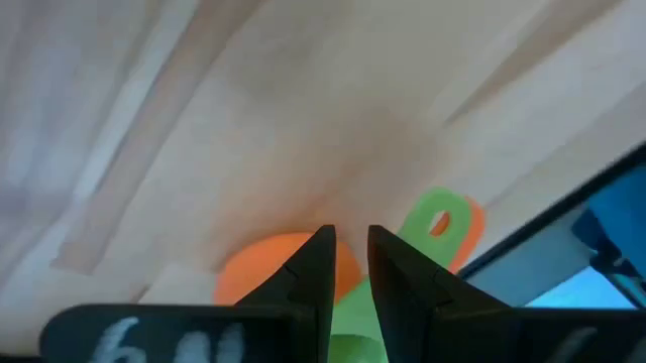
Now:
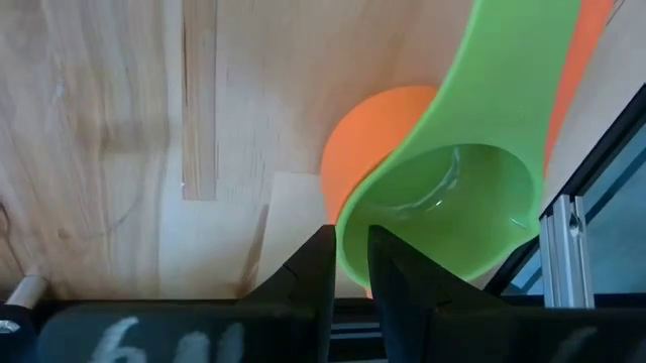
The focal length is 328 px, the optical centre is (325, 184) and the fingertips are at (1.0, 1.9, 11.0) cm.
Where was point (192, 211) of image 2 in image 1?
[57, 277]
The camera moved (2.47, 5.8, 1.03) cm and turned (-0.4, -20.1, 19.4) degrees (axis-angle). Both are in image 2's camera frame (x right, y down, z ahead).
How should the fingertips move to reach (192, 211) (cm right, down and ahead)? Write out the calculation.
Match in image 1: (57, 277)
Lens distortion: small
Without the rotation = (57, 277) rotated by (0.4, 20.1, -19.4) degrees = (245, 312)
Shift in y = 312 - 211 = 101 px
Pixels from centre = 312 - 184 = 128 px
Depth = (focal length · move down - pixels from centre · move ahead) / shift = (328 · 5.8 - 128 · 1.03) / 101 = (1902.4 - 131.84) / 101 = 1770.56 / 101 = 17.5 cm
Right of the camera = (x - centre x) · depth / focal length = (192 - 325) · 17.5 / 328 = -7.1 cm
Down from the camera = (y - centre y) · depth / focal length = (211 - 184) · 17.5 / 328 = 1.4 cm
Offset = (right, down, depth) - fingertips = (-7.1, 1.4, 17.5) - (1.0, 1.9, 11.0) = (-8.1, -0.5, 6.5) cm
Would the fingertips close on that exact spot? no
